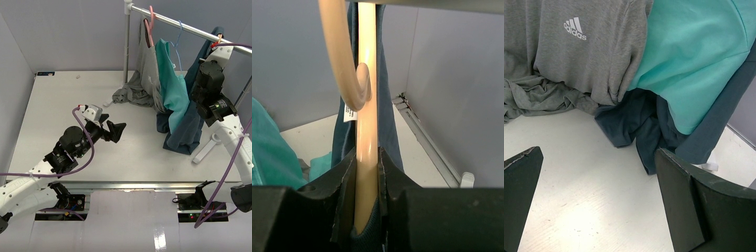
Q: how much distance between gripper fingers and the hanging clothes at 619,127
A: 0.369 metres.
